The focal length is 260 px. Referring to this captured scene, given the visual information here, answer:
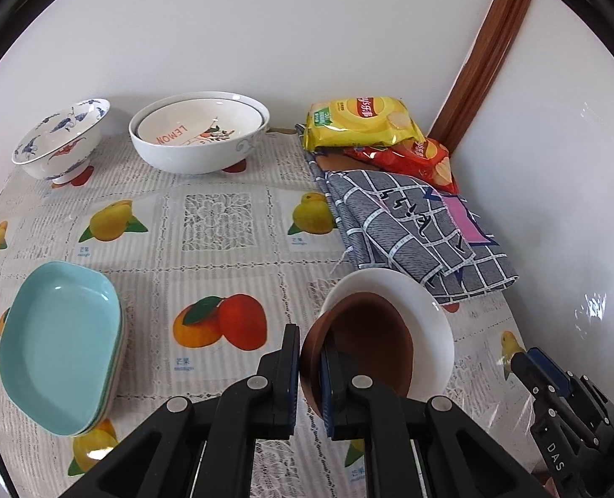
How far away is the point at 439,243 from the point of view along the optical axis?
310 mm

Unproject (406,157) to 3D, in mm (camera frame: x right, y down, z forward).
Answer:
(163, -154, 388)

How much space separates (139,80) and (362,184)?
40.9cm

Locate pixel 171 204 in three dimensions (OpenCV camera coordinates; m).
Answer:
(-0.156, -0.054, 0.267)

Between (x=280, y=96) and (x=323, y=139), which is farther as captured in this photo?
(x=280, y=96)

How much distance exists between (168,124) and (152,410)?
385 mm

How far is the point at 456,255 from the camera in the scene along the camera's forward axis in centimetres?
30.3

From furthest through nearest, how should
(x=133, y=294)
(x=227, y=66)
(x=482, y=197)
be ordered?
(x=482, y=197)
(x=227, y=66)
(x=133, y=294)

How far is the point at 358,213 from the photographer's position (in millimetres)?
272

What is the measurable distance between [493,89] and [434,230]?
425 millimetres

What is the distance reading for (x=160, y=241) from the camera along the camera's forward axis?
243 mm

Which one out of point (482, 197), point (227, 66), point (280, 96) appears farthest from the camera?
point (482, 197)

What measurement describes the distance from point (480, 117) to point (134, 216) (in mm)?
683

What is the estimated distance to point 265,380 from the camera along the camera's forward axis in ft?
0.25

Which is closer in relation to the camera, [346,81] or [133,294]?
[133,294]

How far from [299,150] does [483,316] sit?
1.253ft

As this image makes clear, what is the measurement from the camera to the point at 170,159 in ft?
0.83

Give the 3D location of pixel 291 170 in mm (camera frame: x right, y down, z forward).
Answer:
(-23, -114, 367)

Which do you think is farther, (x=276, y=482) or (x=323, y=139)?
(x=323, y=139)

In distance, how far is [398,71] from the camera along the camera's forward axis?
418 millimetres

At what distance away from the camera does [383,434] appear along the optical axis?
5.1 centimetres

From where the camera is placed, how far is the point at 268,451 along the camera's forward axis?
0.15 meters

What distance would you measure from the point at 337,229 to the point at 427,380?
20.2 cm
